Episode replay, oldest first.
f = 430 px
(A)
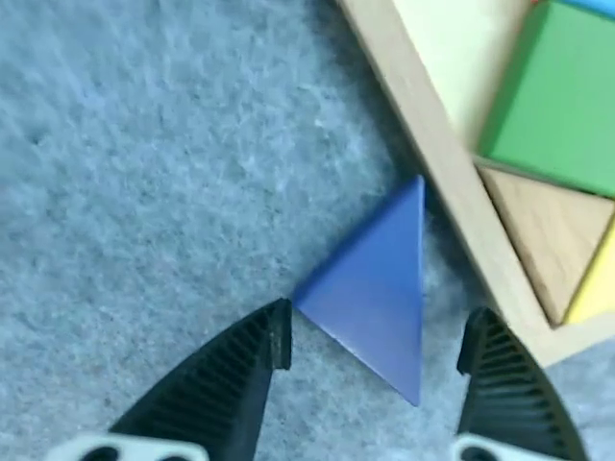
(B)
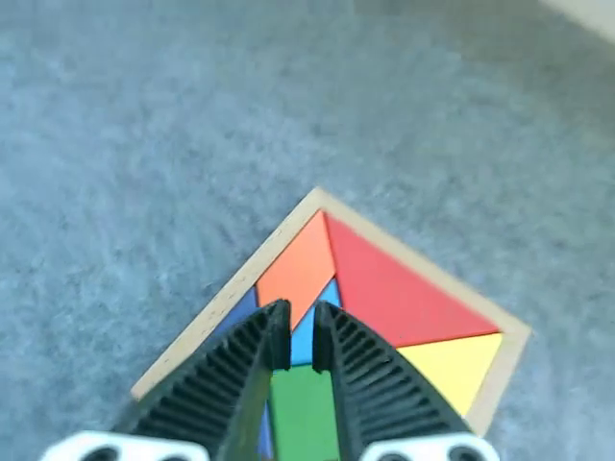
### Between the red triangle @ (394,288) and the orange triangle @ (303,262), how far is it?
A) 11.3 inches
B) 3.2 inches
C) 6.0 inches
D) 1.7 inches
D

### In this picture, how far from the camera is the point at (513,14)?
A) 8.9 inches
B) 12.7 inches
B

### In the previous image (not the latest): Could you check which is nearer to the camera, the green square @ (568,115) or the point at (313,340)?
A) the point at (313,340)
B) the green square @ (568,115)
B

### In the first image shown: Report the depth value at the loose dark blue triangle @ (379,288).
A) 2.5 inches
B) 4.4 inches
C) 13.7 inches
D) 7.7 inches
B

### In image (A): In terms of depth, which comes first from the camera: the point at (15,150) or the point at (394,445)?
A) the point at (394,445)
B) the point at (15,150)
B

